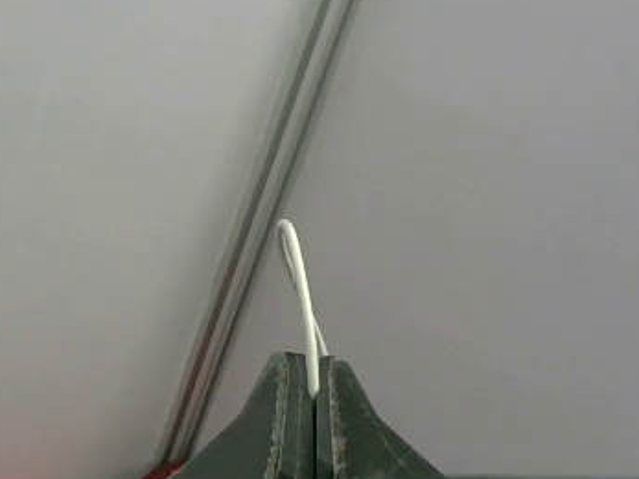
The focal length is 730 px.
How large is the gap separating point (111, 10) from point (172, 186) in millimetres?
162

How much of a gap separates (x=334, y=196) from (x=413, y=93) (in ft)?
0.378

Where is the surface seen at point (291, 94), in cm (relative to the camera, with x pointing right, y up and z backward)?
(-2.4, 12.6, -64.5)

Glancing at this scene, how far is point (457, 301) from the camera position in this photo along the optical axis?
23.53 inches

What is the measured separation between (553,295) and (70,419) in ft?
1.405

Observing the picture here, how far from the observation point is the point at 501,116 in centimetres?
56.7

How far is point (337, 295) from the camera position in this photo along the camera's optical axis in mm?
661

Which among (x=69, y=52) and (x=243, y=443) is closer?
(x=243, y=443)

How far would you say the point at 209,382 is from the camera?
0.742 meters

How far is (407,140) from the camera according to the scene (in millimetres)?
612

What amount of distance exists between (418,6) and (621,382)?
13.22 inches

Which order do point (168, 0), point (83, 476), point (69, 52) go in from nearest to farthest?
point (69, 52), point (168, 0), point (83, 476)

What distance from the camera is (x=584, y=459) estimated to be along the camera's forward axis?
1.797 feet

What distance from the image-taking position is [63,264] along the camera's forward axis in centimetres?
54.6

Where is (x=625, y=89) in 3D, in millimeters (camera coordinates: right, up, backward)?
(217, 106, -516)

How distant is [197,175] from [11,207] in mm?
170

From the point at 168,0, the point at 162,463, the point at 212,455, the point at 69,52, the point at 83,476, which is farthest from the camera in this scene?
the point at 162,463

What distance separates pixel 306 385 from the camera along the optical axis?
12.0cm

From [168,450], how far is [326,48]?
1.473ft

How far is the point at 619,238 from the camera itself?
1.719 feet

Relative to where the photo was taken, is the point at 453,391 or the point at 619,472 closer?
the point at 619,472

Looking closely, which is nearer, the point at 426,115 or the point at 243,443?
the point at 243,443

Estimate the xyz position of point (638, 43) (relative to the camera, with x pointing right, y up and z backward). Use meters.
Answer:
(0.223, 0.137, -0.510)
